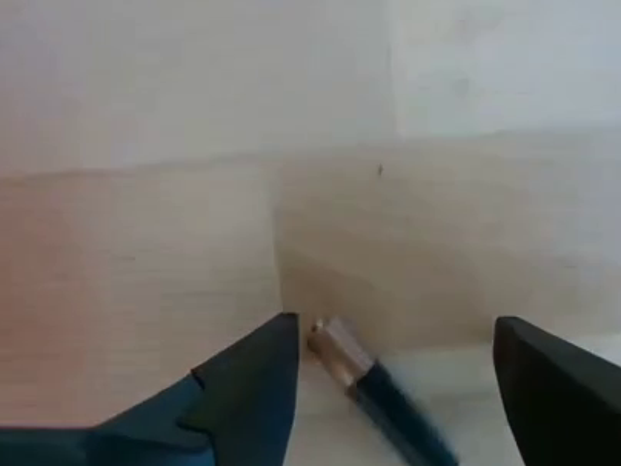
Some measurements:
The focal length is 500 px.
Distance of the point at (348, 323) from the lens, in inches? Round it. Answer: About 4 in
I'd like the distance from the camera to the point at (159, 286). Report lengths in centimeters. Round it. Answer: About 11 cm
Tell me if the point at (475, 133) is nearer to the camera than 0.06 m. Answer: No
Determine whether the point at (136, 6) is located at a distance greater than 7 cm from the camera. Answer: Yes
